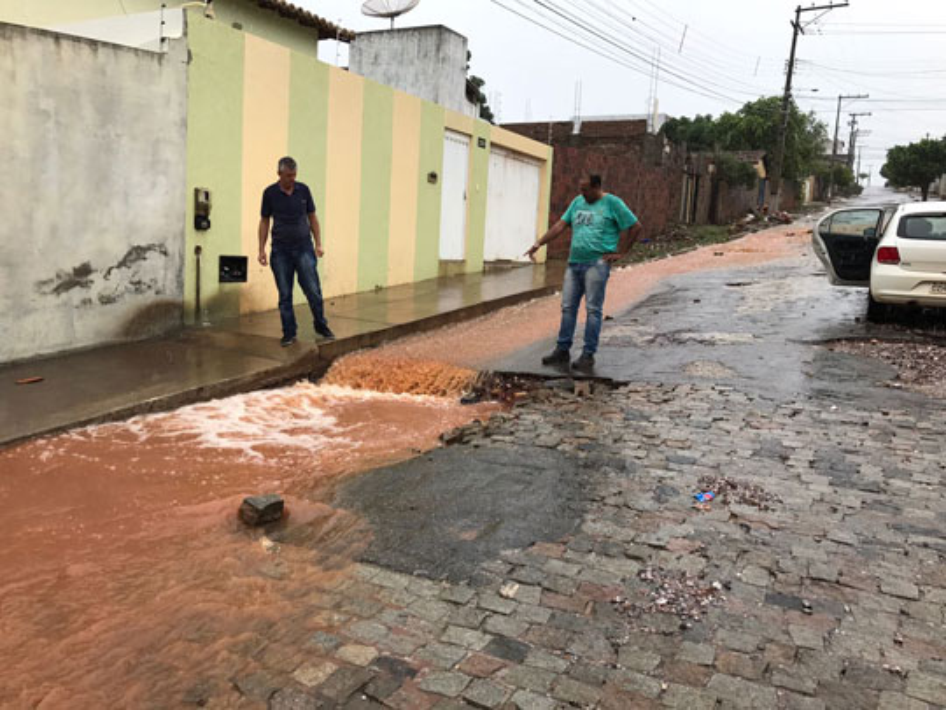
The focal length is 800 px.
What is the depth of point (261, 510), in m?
3.921
